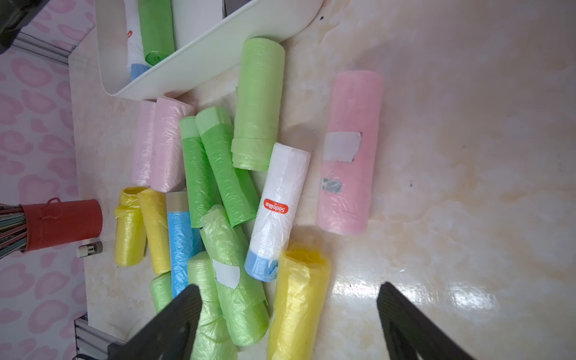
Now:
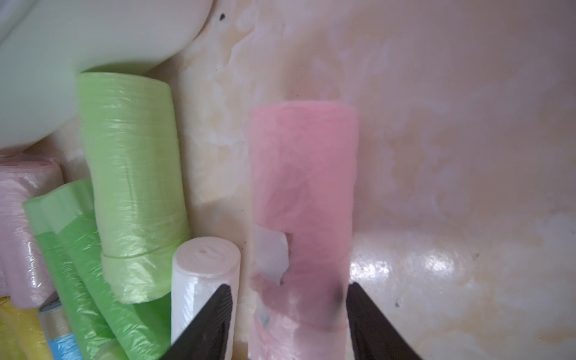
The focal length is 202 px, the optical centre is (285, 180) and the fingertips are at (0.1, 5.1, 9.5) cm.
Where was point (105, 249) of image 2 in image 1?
[237, 134]
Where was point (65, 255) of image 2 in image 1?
[201, 149]
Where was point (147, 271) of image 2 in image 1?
[259, 150]
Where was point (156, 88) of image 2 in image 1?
[282, 50]
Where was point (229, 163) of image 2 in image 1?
[311, 100]
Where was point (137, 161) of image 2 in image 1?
[267, 86]
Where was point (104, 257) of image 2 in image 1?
[235, 139]
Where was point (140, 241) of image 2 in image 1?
[259, 130]
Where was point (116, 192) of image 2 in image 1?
[253, 99]
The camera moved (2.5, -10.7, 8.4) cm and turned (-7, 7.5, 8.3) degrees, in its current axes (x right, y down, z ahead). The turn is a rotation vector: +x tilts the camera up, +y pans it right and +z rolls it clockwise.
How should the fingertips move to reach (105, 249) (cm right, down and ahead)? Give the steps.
Same point in image 1: (237, 134)
Lens distortion: small
With the camera's turn undone = (237, 134) rotated by (7, -7.5, -8.3) degrees = (197, 115)
Disparity in y = 115 - 249 = -134 px
Pixels from centre = 115 - 180 = -65 px
Depth = (focal length * move down - pixels from centre * move ahead) / disparity = (202 * (-10.7) - (-65) * 8.4) / (-134) = (-2161.4 - (-546)) / (-134) = -1615.4 / (-134) = 12.1 cm
Right of the camera ~ -10.8 cm
Down from the camera ~ 3.8 cm
Offset = (right, down, depth) - fingertips = (-10.8, 3.8, 12.1) - (0.1, 5.1, 9.5) = (-10.9, -1.3, 2.6) cm
If I closed now, would that point be between the fingertips? no
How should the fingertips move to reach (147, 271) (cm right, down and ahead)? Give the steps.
Same point in image 1: (259, 150)
Lens distortion: small
With the camera's turn undone = (259, 150) rotated by (7, -7.5, -8.3) degrees = (224, 129)
Disparity in y = 129 - 271 = -142 px
Pixels from centre = 129 - 180 = -51 px
Depth = (focal length * move down - pixels from centre * move ahead) / disparity = (202 * (-10.7) - (-51) * 8.4) / (-142) = (-2161.4 - (-428.4)) / (-142) = -1733 / (-142) = 12.2 cm
Right of the camera ~ -8.3 cm
Down from the camera ~ 5.1 cm
Offset = (right, down, depth) - fingertips = (-8.3, 5.1, 12.2) - (0.1, 5.1, 9.5) = (-8.4, 0.0, 2.7) cm
If I closed now, would that point be between the fingertips? no
